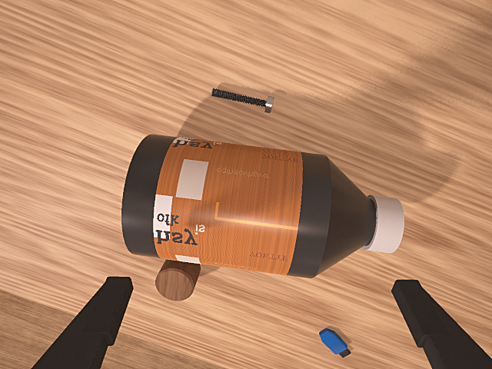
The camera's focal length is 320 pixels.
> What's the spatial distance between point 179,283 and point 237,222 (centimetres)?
9.3cm
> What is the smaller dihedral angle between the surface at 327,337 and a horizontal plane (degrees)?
8°
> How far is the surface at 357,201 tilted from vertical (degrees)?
30°
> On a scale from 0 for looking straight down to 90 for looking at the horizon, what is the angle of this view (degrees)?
21°
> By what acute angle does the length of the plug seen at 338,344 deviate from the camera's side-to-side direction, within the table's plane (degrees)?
48°
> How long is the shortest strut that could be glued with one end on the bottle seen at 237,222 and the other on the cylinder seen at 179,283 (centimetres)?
2.4cm
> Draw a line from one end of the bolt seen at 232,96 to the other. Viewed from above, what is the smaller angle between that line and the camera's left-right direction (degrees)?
12°
